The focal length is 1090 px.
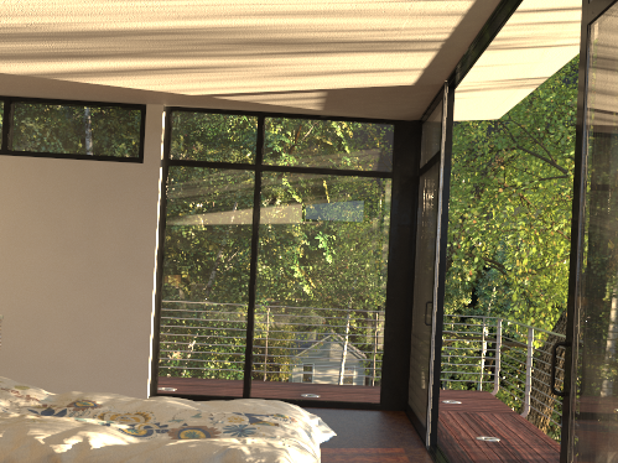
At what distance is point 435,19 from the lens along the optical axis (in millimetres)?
5384

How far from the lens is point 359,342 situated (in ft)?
30.5

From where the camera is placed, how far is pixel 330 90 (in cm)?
734

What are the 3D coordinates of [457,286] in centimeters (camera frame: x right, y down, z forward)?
(617, 229, 4512)

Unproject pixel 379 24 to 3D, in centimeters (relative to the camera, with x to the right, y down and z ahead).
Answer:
(35, -102, 539)

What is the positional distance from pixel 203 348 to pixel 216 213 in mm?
1146

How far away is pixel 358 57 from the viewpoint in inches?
245

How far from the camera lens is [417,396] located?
8201 millimetres

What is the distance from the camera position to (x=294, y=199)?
9.35 m

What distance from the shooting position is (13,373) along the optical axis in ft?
30.3

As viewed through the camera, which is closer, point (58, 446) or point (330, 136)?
point (58, 446)

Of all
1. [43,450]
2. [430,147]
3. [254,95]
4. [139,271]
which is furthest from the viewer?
[139,271]

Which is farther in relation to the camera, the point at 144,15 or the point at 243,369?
the point at 243,369

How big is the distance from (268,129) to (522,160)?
609cm

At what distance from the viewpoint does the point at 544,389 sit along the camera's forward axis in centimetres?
1205

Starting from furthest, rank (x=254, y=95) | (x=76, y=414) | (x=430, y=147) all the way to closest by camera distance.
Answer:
(x=430, y=147) → (x=254, y=95) → (x=76, y=414)

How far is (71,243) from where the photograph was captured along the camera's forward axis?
9254 mm

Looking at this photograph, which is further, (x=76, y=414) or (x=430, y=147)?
(x=430, y=147)

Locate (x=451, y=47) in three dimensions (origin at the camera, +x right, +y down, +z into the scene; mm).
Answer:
(809, -1042, 6177)

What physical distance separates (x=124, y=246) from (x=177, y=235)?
449mm

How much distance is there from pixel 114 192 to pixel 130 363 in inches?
56.2

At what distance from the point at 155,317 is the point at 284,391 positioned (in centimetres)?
125

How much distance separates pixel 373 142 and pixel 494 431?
8.81ft
